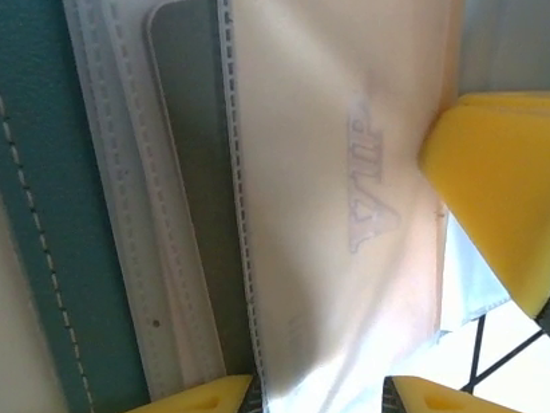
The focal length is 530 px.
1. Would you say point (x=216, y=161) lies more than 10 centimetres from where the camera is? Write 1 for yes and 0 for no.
0
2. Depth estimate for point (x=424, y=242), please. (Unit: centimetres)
about 11.7 centimetres
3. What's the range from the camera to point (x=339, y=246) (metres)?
about 0.100 metres
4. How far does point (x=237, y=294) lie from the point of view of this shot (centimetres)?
about 9.3 centimetres
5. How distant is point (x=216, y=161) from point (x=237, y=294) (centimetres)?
about 2.6 centimetres
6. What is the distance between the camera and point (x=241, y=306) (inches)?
about 3.7 inches
